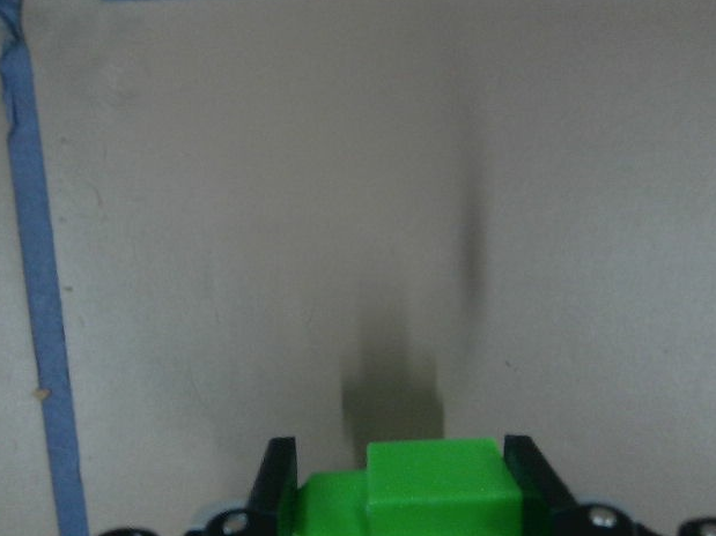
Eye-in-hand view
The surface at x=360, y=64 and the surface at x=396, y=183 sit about 36 mm from each other.
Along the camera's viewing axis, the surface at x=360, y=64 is 157 mm out.
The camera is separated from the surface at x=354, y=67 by 157 mm.
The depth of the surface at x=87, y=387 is 172 mm.
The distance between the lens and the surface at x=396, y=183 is 162 mm.
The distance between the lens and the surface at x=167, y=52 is 156 mm.
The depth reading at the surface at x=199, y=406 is 174 mm.
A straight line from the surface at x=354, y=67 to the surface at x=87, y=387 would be 131 mm long.
